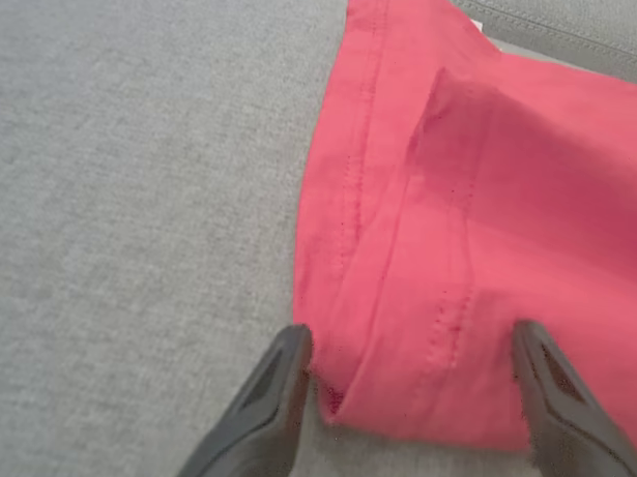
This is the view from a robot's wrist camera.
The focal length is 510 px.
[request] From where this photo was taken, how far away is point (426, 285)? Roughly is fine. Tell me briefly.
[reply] In camera coordinates, point (426, 285) has a depth of 11 centimeters.
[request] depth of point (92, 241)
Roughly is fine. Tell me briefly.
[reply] The depth of point (92, 241) is 13 centimeters.
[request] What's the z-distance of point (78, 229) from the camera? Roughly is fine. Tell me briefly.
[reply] In camera coordinates, point (78, 229) has a depth of 14 centimeters.
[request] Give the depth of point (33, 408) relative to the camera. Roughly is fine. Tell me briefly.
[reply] Measured from the camera, point (33, 408) is 10 centimeters away.
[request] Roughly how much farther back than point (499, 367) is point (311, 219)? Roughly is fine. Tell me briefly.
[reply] The depth gap between point (499, 367) and the farther point (311, 219) is 4 centimeters.
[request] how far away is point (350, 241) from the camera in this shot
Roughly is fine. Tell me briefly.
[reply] Point (350, 241) sits 13 centimeters from the camera.
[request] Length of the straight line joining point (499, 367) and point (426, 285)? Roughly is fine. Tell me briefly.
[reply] As the crow flies, point (499, 367) to point (426, 285) is 2 centimeters.
